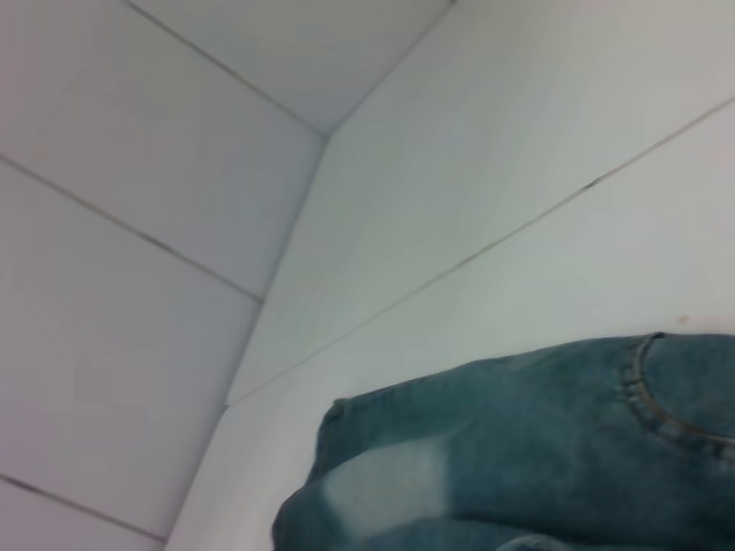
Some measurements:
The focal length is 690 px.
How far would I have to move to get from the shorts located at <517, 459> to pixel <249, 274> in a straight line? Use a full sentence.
distance from the shorts located at <517, 459> to pixel <249, 274> is roughly 79.9 cm
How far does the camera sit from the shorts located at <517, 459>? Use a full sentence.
The camera's distance to the shorts located at <517, 459> comes out to 36.0 cm.
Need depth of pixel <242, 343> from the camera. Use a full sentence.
The distance between the lens and pixel <242, 343> is 105.8 cm.
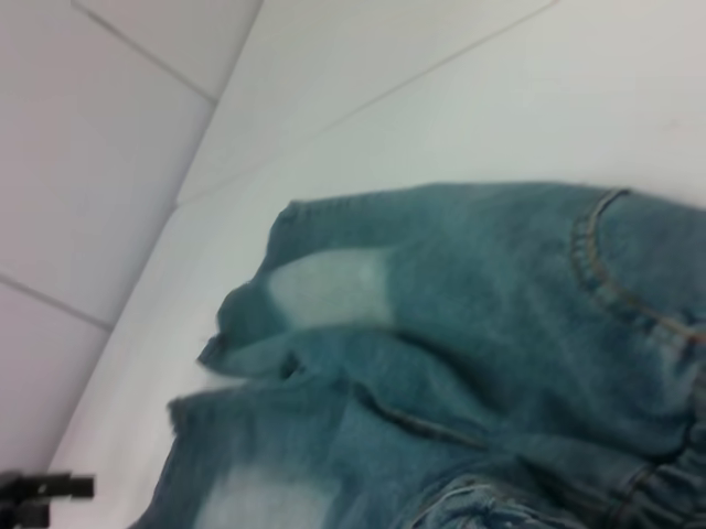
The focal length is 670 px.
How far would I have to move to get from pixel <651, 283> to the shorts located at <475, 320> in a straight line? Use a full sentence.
distance from pixel <651, 283> to the shorts located at <475, 320> is roughly 9.9 cm
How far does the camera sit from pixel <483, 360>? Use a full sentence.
The camera's distance to pixel <483, 360> comes out to 33.0 cm.
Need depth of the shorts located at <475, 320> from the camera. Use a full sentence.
The distance between the lens and the shorts located at <475, 320> is 34.1 cm.
